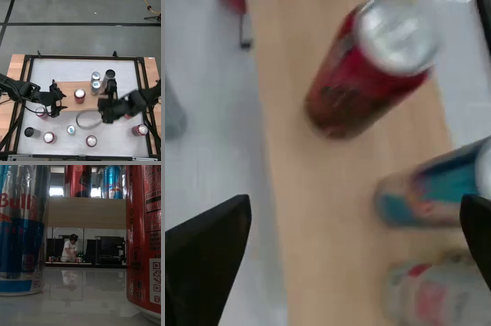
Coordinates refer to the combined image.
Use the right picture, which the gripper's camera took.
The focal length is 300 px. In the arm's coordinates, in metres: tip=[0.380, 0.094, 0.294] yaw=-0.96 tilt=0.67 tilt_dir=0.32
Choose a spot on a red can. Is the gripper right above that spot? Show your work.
Red can: at (368, 67)
Spot straight below the gripper: (302, 231)
Offset right in the image ~ 0.022 m
Offset up in the image ~ 0.092 m
Image right, in the arm's axes = (cos(yaw), sin(yaw)) = (cos(-0.96), sin(-0.96)) = (0.574, -0.819)
Image up, in the arm's axes = (-sin(yaw), cos(yaw)) = (0.819, 0.574)
Move = offset right * image right + offset up * image up = 0.022 * (0.574, -0.819) + 0.092 * (0.819, 0.574) = (0.088, 0.035) m
New position = tip + move = (0.380, 0.094) + (0.088, 0.035) = (0.468, 0.129) m
Length of the move = sqrt(0.088**2 + 0.035**2) = 0.095 m
Lined up (within 0.02 m)? 0.095 >= 0.02, so no
